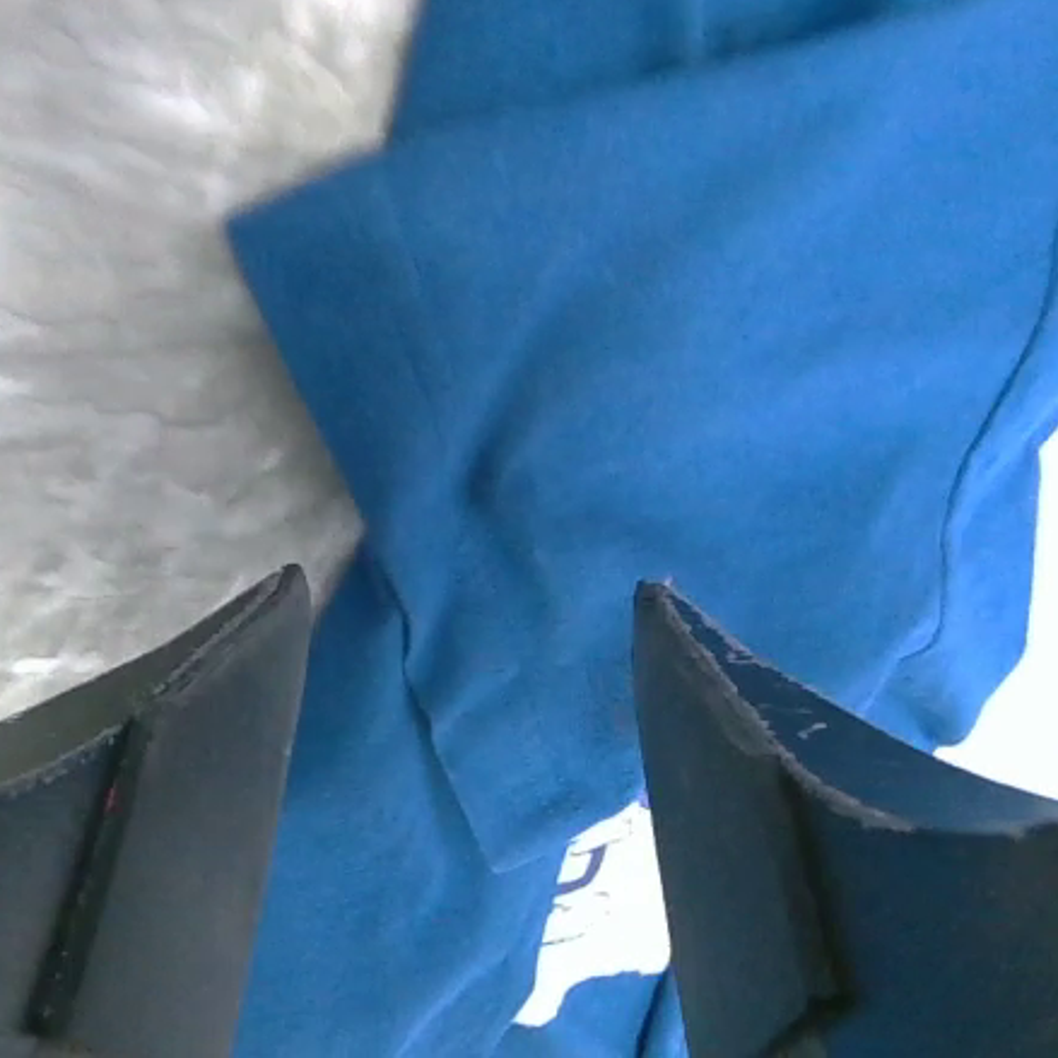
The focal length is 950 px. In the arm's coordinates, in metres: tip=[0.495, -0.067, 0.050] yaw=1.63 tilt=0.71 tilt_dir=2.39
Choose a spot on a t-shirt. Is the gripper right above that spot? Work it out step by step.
T-shirt: at (757, 220)
Spot straight below the gripper: (396, 533)
Error right in the image ≈ 0.072 m
Error up in the image ≈ 0.052 m
Image right, in the arm's axes = (cos(yaw), sin(yaw)) = (cos(1.63), sin(1.63)) = (-0.059, 0.998)
Image up, in the arm's axes = (-sin(yaw), cos(yaw)) = (-0.998, -0.059)
Move = error right * image right + error up * image up = 0.072 * (-0.059, 0.998) + 0.052 * (-0.998, -0.059) = (-0.056, 0.069) m
Target = tip + move = (0.495, -0.067) + (-0.056, 0.069) = (0.439, 0.002) m
Length of the move = sqrt((-0.056)^2 + 0.069^2) = 0.089 m
Lined up (within 0.02 m)? 0.089 >= 0.02, so no
